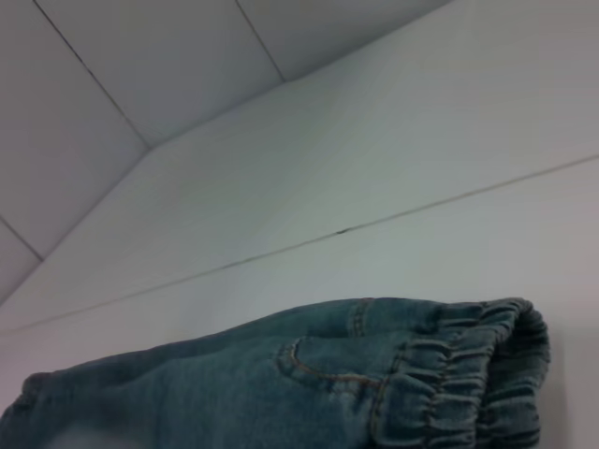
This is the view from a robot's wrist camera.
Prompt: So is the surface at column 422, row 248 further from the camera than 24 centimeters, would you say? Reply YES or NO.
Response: YES

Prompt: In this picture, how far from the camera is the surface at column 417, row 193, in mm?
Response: About 503 millimeters.

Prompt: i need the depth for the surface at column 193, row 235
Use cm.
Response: It's 73.1 centimeters away.

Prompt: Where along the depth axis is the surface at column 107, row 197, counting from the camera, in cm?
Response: Depth: 116.9 centimeters.

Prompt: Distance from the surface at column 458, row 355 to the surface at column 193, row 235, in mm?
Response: Best guess: 516 millimeters.

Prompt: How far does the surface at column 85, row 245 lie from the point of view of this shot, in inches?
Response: The camera is 38.3 inches from the surface at column 85, row 245.

